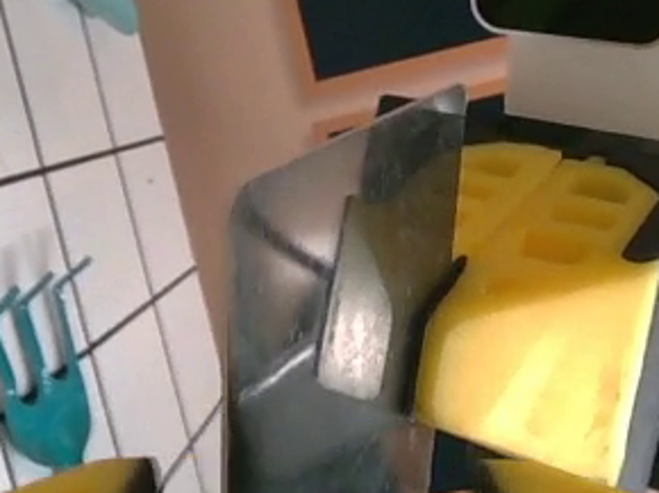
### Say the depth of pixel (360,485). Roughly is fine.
115 millimetres.

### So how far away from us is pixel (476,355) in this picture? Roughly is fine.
122 millimetres.

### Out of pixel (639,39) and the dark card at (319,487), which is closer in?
The dark card at (319,487).

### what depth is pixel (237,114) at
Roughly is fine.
704 millimetres.

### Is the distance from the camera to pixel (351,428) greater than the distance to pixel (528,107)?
No.

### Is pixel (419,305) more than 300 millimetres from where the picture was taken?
No.

